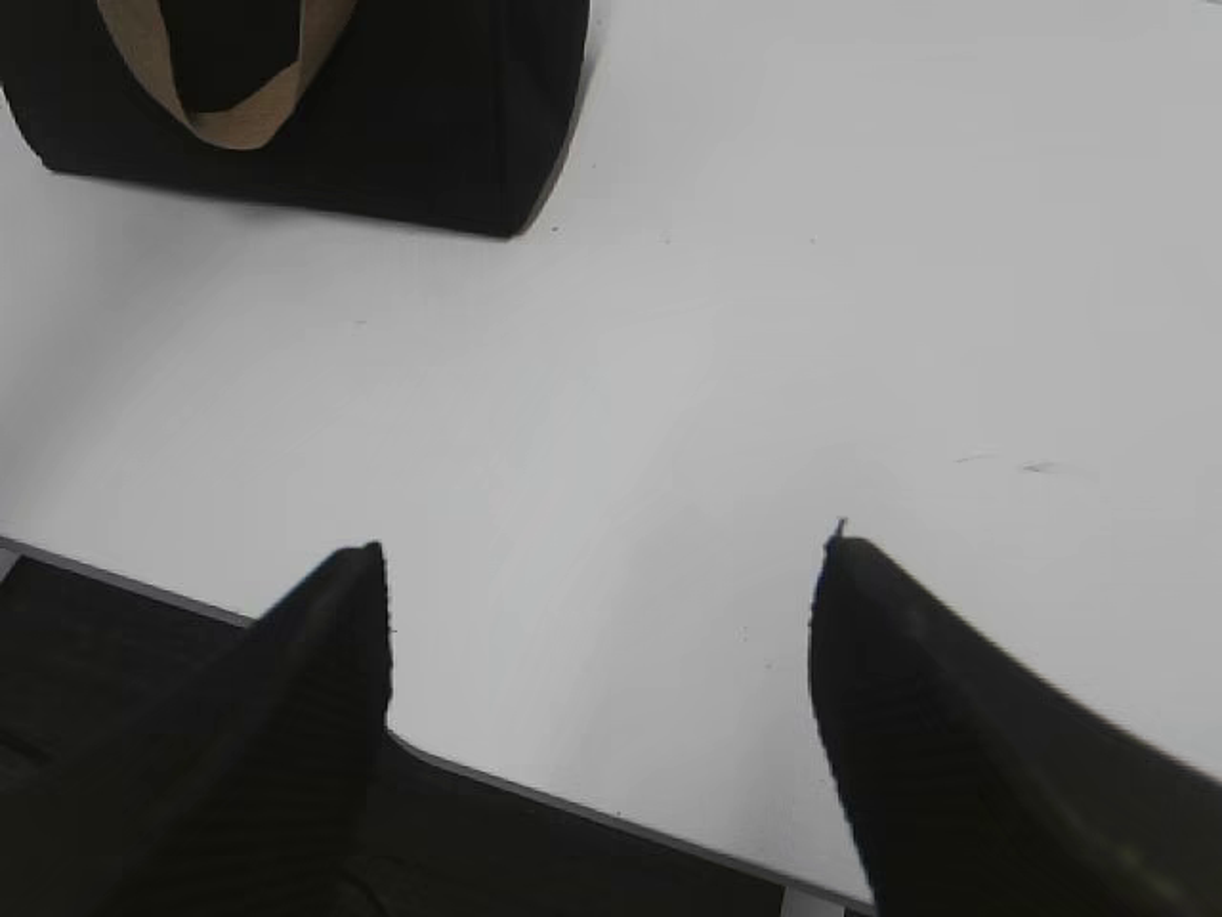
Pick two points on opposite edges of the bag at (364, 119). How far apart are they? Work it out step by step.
Actual span ≈ 27.4 cm
Edges: (14, 119), (575, 119)
Span in the image = 575 - 14 = 561 px
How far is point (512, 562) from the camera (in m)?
0.349
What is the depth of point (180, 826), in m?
0.064
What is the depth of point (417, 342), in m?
0.408
